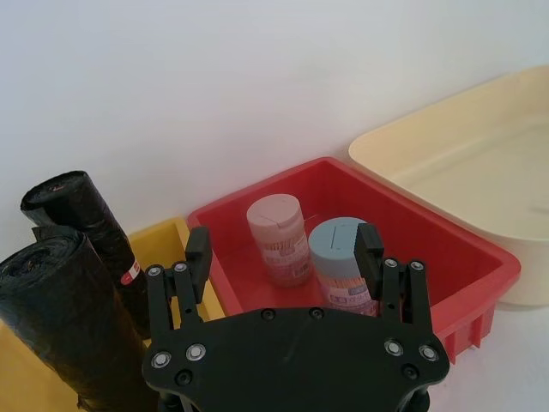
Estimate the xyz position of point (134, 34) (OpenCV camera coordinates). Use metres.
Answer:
(-0.119, -0.147, 0.285)

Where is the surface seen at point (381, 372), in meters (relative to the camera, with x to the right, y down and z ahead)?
(0.031, 0.048, 0.097)

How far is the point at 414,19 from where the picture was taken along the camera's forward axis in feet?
1.390

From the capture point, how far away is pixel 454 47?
1.541 ft

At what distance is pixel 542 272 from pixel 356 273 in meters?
0.143

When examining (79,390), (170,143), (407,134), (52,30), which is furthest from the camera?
(407,134)

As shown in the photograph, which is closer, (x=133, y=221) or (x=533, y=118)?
(x=133, y=221)

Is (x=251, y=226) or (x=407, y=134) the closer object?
(x=251, y=226)

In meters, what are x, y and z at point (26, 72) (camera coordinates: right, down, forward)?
(-0.191, -0.104, 0.258)

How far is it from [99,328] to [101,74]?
212 mm

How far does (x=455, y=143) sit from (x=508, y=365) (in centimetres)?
32.9

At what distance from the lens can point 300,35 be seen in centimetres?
35.7

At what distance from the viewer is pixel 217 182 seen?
36.8 centimetres

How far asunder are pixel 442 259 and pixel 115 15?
33.3 centimetres

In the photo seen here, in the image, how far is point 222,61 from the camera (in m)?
0.327

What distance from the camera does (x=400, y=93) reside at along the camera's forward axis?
0.449 metres

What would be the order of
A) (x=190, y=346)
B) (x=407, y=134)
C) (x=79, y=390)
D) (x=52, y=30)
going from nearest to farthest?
(x=190, y=346) → (x=79, y=390) → (x=52, y=30) → (x=407, y=134)

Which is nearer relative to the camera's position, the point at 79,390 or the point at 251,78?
the point at 79,390

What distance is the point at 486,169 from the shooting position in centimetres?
46.1

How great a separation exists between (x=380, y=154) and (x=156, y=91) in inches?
10.91

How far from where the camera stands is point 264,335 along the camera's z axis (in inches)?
4.34

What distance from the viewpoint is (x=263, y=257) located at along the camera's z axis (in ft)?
1.065

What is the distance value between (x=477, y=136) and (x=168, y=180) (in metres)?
0.445
